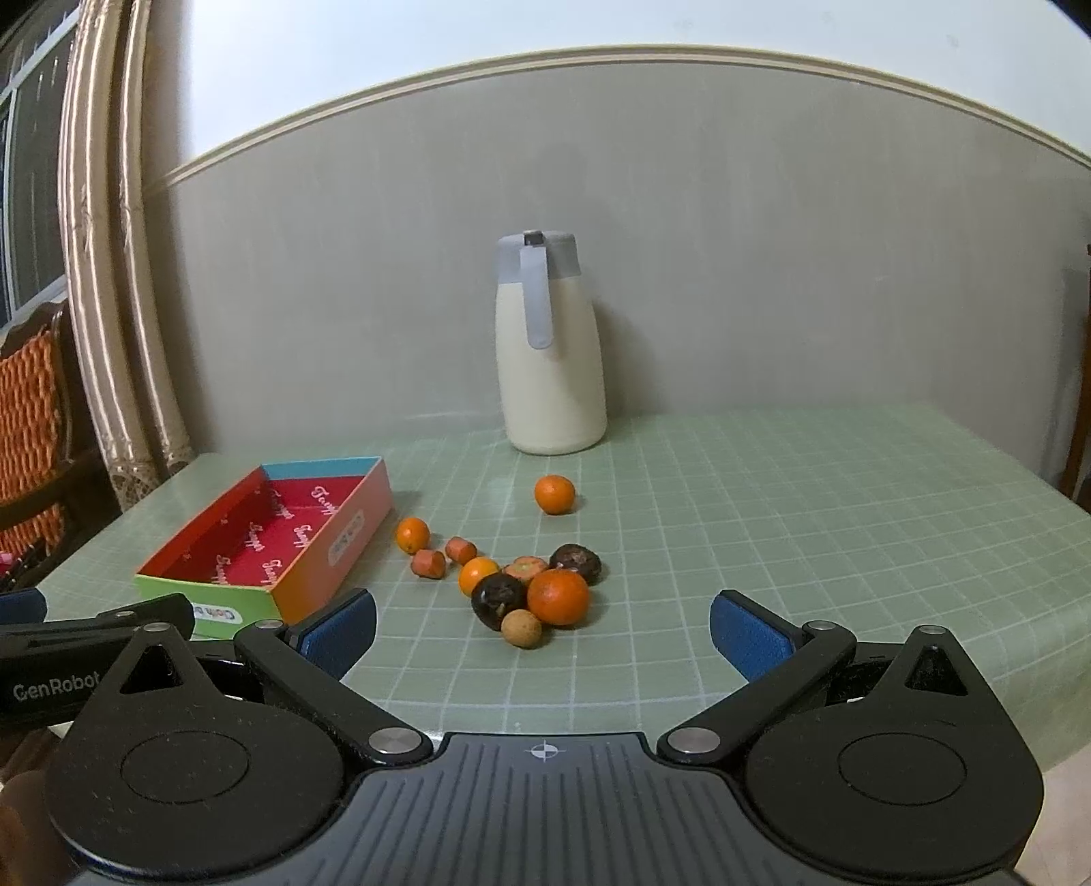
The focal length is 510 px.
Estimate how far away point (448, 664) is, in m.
0.315
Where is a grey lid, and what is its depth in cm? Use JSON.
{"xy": [562, 260], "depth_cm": 54.6}
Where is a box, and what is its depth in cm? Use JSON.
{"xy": [278, 542], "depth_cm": 47.9}
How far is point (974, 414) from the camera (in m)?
0.674
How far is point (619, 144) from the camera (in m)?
0.601
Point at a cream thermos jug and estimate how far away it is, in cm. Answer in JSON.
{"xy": [547, 333], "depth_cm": 51.7}
